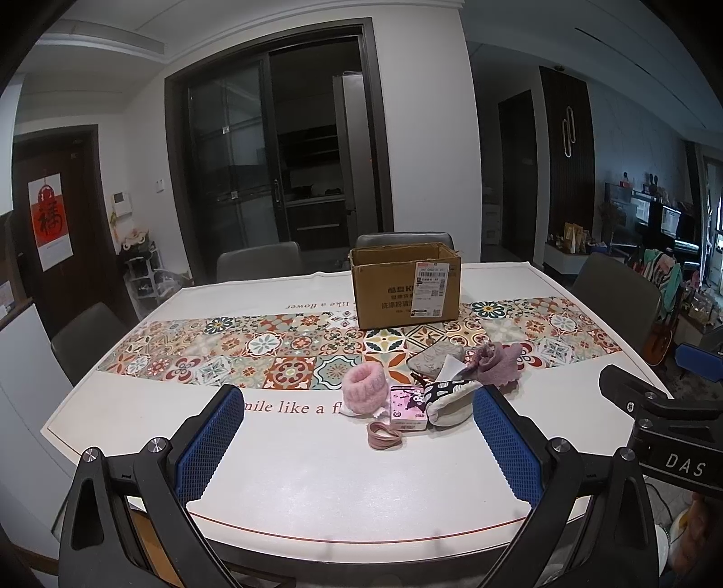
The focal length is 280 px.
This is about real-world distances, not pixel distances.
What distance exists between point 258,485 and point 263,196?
6.015 ft

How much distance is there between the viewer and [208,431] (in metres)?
0.08

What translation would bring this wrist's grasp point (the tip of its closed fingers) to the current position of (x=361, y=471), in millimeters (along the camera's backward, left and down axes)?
(-185, -4, 177)

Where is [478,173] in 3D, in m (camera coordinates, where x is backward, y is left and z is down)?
(-1.478, -0.749, -0.842)

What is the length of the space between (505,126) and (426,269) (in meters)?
3.55

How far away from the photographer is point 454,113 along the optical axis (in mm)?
1309

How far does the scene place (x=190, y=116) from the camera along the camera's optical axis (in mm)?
1419

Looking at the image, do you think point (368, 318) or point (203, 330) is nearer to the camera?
point (368, 318)

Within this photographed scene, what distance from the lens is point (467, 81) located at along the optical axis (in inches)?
46.89

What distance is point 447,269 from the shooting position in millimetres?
557

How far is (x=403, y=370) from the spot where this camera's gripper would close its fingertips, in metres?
0.37

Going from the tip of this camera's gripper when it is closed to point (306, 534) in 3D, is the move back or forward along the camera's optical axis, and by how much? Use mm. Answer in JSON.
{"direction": "forward", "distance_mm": 106}

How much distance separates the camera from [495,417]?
8.9cm

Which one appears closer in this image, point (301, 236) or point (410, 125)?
point (410, 125)

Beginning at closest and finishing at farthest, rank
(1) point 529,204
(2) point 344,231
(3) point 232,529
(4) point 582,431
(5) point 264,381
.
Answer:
(3) point 232,529, (4) point 582,431, (5) point 264,381, (1) point 529,204, (2) point 344,231

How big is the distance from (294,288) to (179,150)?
1.67 m

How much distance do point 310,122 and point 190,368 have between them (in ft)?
11.92

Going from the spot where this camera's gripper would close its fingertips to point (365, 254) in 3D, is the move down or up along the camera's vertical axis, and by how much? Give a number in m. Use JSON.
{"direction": "up", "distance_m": 0.165}

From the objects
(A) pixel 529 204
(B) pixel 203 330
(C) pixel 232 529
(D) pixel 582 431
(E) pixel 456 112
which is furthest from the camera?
(A) pixel 529 204

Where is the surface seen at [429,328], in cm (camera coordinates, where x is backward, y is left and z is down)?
(-60.2, -15.7, 4.5)

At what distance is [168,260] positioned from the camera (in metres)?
1.84

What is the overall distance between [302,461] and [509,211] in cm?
380.0

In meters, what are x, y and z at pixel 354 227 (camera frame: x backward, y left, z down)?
(-1.934, 0.024, -0.572)

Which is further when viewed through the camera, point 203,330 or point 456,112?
point 456,112

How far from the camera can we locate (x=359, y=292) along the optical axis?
1.873 feet

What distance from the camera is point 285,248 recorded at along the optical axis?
1016 mm

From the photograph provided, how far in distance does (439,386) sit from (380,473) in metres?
0.16
